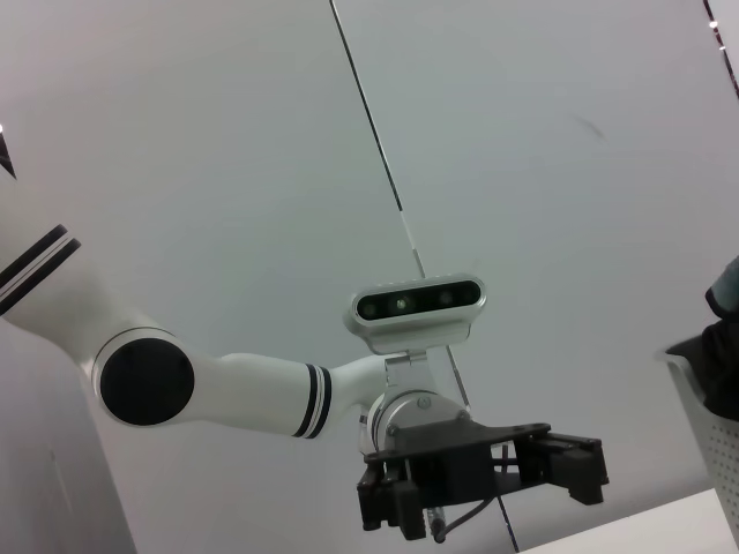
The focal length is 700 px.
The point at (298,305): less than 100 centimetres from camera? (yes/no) yes
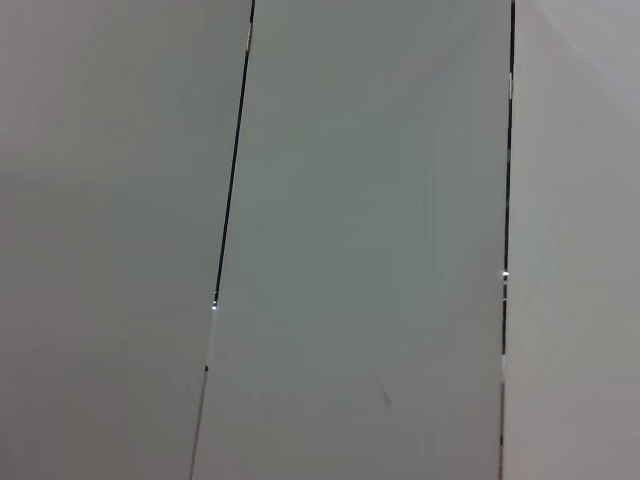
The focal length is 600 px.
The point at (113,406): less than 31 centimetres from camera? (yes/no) no
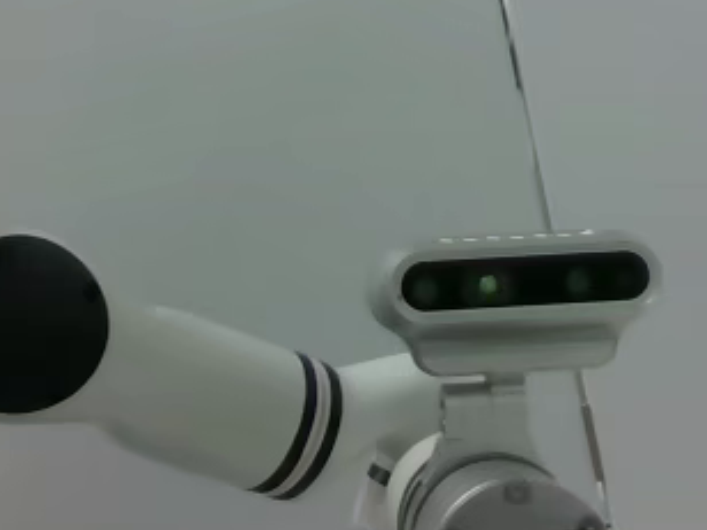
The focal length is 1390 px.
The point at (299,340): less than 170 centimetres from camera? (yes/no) yes
